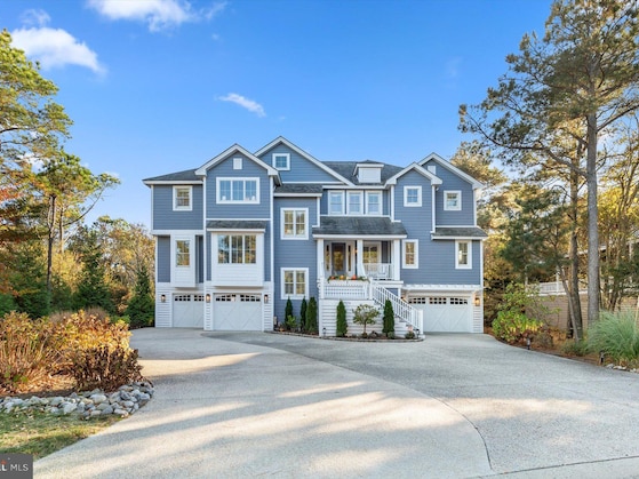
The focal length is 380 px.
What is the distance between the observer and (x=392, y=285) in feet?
58.4

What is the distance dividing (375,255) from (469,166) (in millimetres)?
12074

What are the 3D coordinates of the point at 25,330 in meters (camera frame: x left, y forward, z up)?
(5.27, 6.88, -1.64)

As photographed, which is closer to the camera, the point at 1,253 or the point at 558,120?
the point at 1,253

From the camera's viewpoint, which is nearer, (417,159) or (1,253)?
(1,253)

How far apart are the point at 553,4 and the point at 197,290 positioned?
18764 millimetres

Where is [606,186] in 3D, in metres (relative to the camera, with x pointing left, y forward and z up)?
(-12.94, 17.16, 2.37)

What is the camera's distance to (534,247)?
15373 millimetres

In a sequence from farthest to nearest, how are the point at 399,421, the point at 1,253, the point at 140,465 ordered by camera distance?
the point at 1,253 → the point at 399,421 → the point at 140,465

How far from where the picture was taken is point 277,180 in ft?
62.4

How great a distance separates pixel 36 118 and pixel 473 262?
73.2ft

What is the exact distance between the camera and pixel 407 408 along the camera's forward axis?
220 inches

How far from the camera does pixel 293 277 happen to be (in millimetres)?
18912

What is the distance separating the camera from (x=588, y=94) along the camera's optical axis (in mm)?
12381

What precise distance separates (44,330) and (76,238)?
29862mm

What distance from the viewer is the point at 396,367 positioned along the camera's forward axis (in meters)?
8.87

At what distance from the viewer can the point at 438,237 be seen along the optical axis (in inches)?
759

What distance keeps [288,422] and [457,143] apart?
2892 cm

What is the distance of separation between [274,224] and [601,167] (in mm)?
14141

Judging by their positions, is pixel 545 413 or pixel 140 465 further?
pixel 545 413

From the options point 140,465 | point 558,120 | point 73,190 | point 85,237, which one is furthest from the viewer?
point 85,237

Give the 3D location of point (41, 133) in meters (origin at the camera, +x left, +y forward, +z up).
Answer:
(13.26, 18.30, 5.08)

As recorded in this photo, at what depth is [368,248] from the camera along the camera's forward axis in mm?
20097
